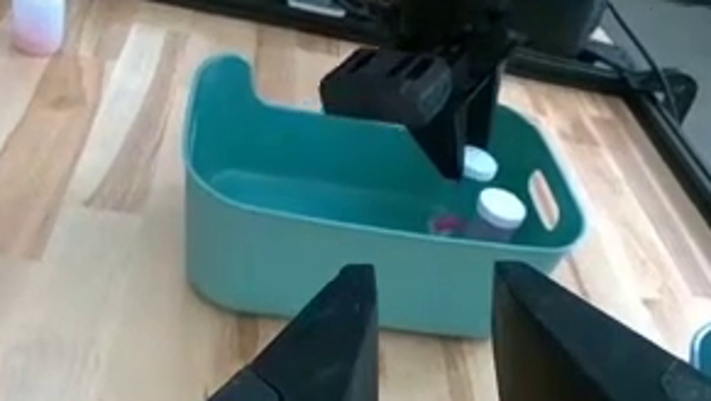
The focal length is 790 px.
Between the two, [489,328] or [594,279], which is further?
[594,279]

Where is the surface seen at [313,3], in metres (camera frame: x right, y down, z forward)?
(-0.035, -0.170, 0.680)

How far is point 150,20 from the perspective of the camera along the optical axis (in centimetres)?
62.5

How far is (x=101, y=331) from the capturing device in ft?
1.204

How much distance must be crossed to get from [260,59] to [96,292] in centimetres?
28.2

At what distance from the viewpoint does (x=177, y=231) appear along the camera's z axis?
434mm

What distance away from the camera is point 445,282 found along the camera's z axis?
37.9cm

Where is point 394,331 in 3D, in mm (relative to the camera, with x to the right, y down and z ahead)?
(20, 67, 413)

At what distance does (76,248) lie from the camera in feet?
1.330

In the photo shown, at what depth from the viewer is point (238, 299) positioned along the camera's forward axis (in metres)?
0.385

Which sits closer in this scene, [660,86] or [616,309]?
[616,309]

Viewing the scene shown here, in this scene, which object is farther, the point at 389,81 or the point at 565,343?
the point at 389,81

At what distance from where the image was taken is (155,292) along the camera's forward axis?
0.393m

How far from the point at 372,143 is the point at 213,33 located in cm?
22.1

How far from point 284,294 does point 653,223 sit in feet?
0.997

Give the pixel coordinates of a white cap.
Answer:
[480, 167]

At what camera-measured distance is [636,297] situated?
1.590ft

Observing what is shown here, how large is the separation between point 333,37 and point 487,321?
0.353 metres
